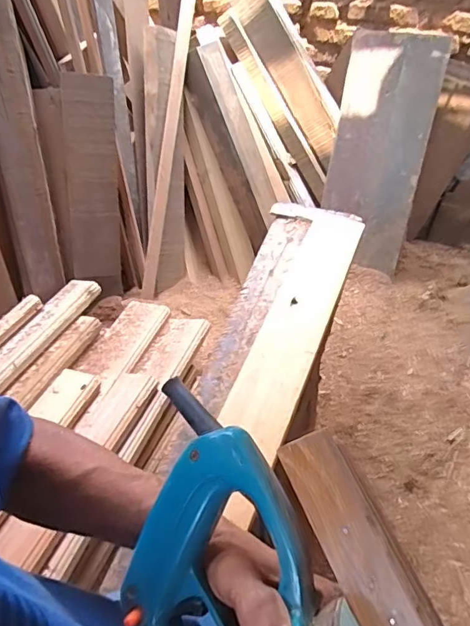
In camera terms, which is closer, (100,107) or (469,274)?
(100,107)

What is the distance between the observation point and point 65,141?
1023 mm

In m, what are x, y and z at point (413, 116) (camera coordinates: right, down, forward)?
(0.516, -0.569, 1.370)

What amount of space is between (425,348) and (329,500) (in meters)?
1.239

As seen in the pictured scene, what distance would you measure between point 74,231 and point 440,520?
44.41 inches

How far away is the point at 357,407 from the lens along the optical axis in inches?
50.85

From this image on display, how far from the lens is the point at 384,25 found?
1370 mm

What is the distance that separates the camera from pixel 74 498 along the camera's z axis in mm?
372

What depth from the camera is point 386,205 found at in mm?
1465

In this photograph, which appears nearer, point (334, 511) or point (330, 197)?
point (334, 511)

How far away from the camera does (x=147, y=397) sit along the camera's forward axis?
0.865 m

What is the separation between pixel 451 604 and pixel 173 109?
4.469 ft

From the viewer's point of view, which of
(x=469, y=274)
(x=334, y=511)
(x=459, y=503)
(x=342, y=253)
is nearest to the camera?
(x=334, y=511)

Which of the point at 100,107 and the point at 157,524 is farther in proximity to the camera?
the point at 100,107

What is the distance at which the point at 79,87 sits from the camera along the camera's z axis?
100.6 centimetres

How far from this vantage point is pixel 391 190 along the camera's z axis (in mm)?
1449

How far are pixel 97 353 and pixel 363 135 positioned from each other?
101.7cm

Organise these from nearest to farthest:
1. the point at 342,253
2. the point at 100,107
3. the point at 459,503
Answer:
1. the point at 342,253
2. the point at 100,107
3. the point at 459,503

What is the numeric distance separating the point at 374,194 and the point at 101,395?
103.1 centimetres

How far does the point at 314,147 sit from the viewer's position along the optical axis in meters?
1.549

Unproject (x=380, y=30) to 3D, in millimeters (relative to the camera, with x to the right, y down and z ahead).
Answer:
(413, -799, 1336)

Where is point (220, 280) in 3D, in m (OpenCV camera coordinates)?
(-0.043, -0.099, 1.419)

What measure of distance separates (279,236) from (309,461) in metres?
0.749
